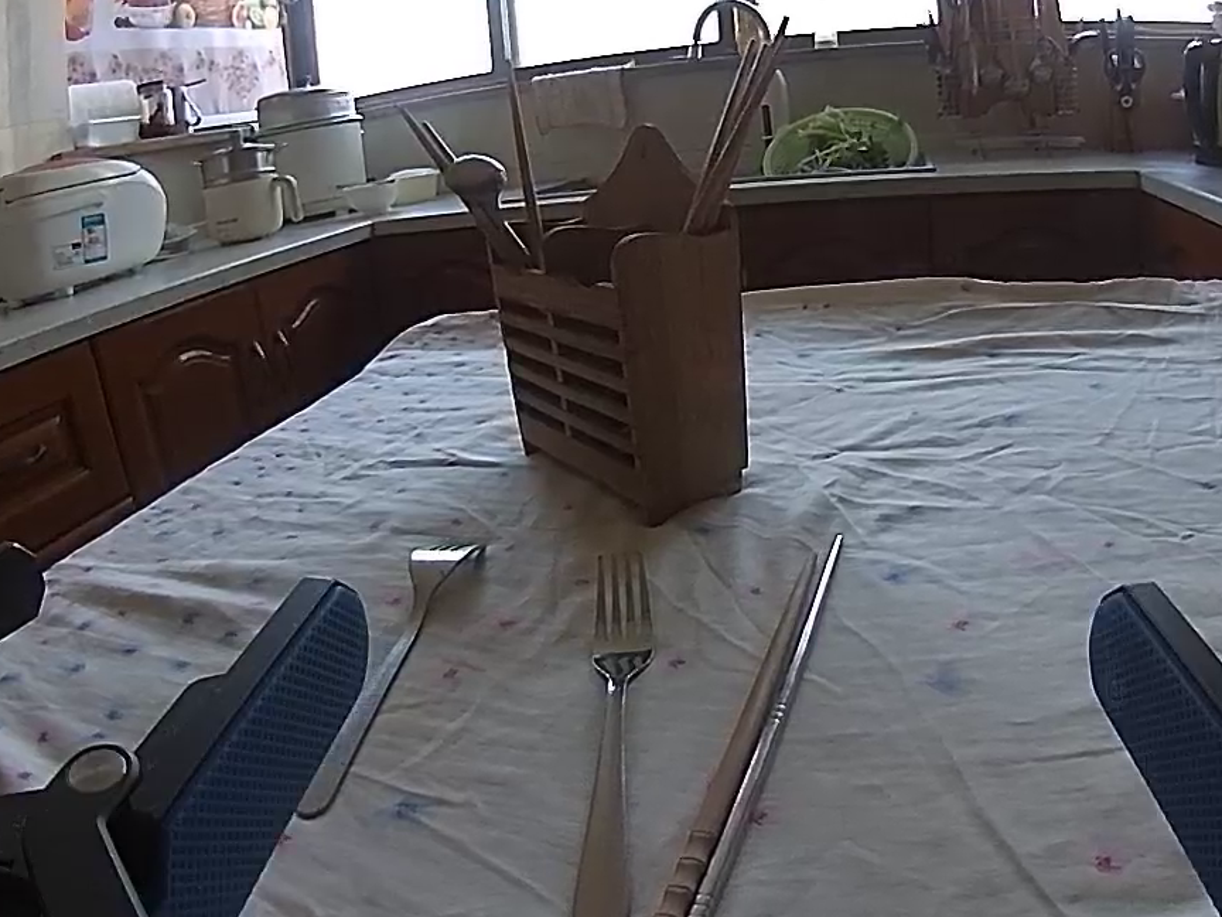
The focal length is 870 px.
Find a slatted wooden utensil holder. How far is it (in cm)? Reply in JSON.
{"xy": [630, 372], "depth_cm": 39.5}
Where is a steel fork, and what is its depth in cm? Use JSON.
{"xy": [621, 583], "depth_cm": 35.2}
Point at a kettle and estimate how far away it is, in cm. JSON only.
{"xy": [1218, 65], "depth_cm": 126.6}
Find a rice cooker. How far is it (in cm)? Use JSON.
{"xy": [64, 225], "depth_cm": 109.0}
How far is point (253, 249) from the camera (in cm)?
139.2
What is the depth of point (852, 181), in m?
1.397
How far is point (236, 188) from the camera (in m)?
1.518
